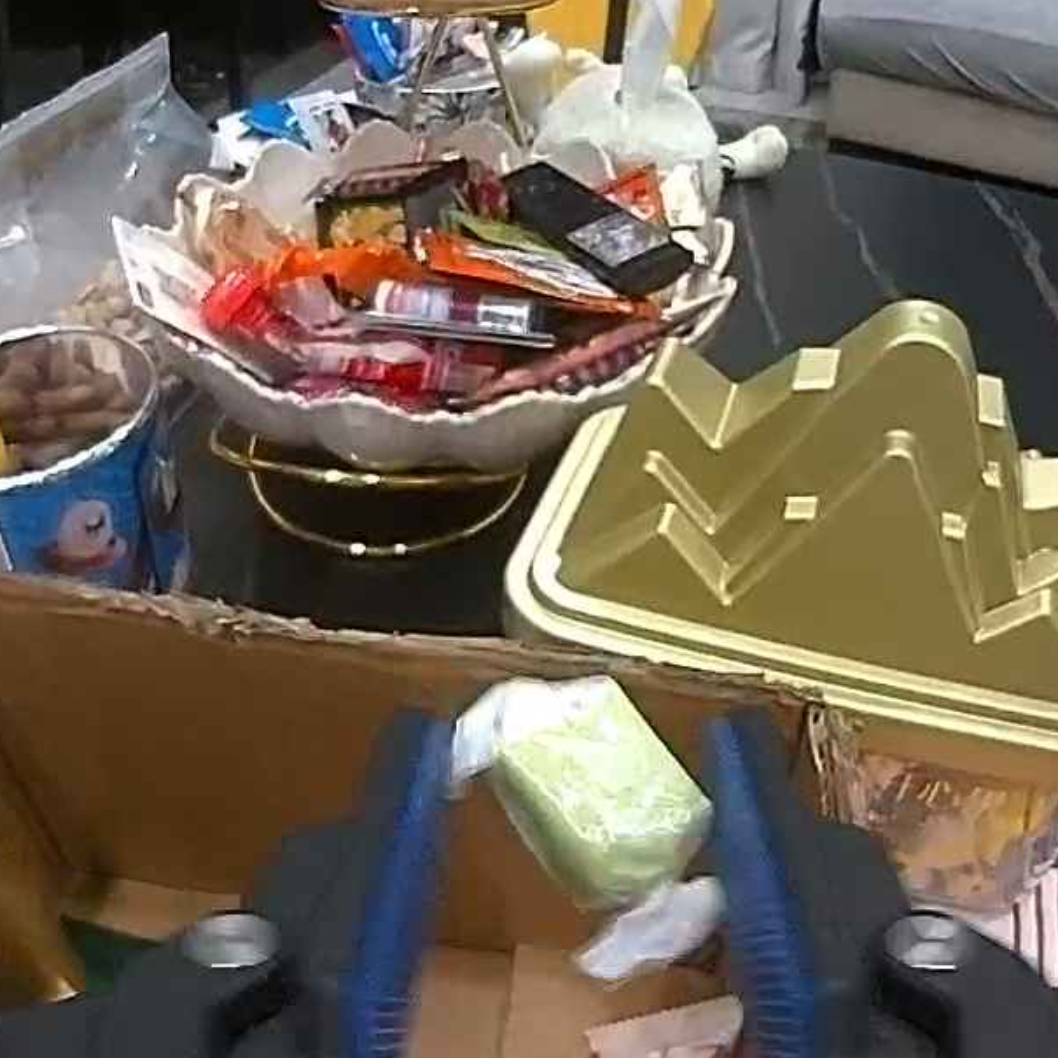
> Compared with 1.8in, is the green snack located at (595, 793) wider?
No.
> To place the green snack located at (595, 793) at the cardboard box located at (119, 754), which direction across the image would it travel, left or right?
left
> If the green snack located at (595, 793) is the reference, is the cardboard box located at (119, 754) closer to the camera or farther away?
farther
